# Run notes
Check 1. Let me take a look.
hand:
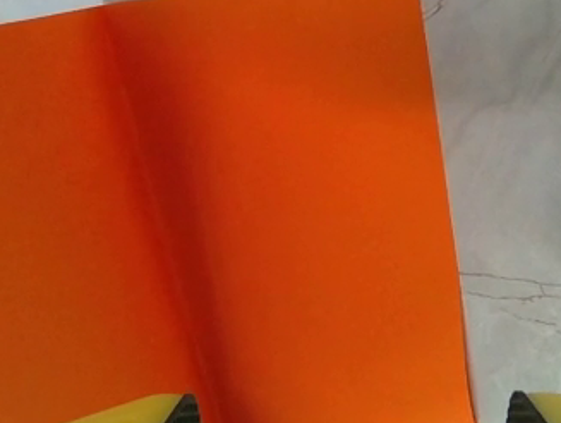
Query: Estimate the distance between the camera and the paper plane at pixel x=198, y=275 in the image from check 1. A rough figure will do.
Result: 176 mm
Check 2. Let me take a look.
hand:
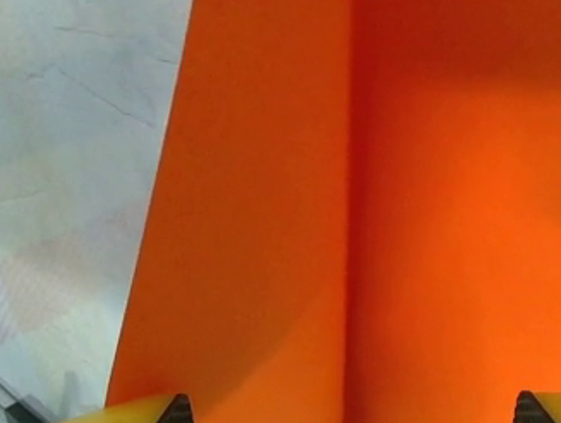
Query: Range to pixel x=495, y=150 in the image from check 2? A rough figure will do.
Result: 118 mm
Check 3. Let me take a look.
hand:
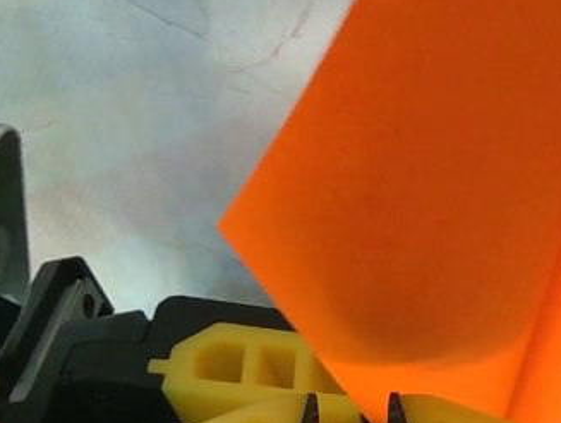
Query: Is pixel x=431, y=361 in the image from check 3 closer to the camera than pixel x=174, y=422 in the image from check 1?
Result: Nope
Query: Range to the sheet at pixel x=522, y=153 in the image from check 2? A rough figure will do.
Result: 114 mm
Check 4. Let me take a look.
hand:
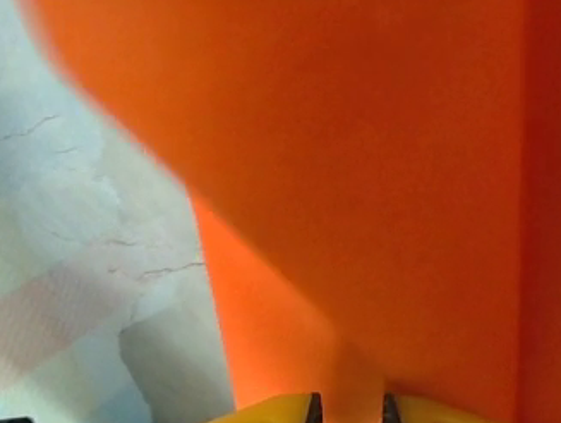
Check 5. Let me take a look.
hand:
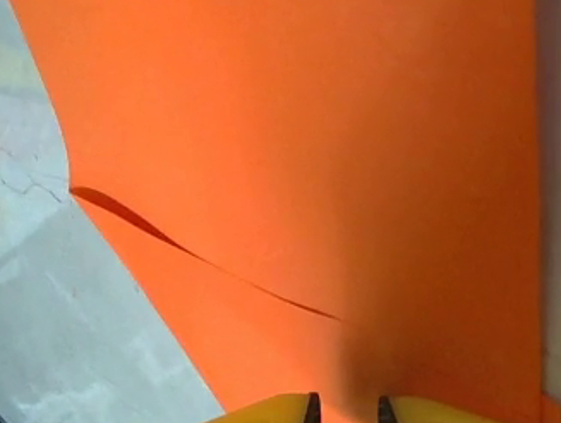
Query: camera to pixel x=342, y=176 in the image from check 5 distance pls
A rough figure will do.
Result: 77 mm
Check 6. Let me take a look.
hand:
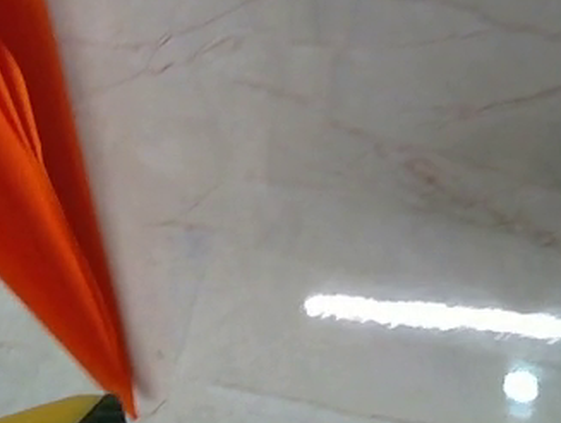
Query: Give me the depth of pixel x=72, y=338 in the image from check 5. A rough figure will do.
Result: 185 mm
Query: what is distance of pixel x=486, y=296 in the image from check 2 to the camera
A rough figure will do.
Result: 132 mm
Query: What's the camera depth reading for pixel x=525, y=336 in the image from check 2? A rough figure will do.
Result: 129 mm
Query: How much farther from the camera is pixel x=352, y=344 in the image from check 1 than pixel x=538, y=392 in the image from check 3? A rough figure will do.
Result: 26 mm
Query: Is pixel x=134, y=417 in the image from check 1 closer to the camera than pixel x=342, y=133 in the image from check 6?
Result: Yep
